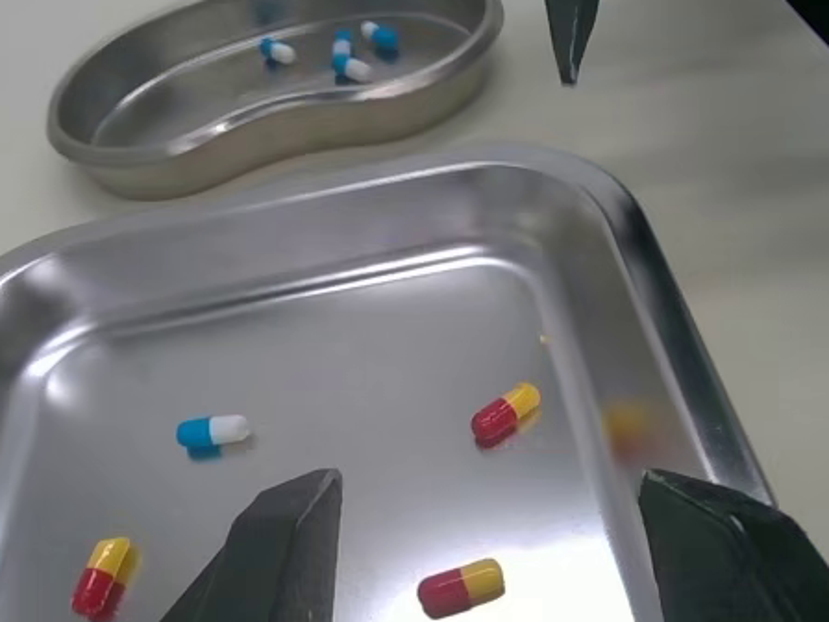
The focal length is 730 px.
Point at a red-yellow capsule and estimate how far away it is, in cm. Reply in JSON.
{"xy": [454, 591], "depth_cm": 15.9}
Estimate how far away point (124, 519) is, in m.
0.19
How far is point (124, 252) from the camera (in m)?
0.22
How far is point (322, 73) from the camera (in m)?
0.29
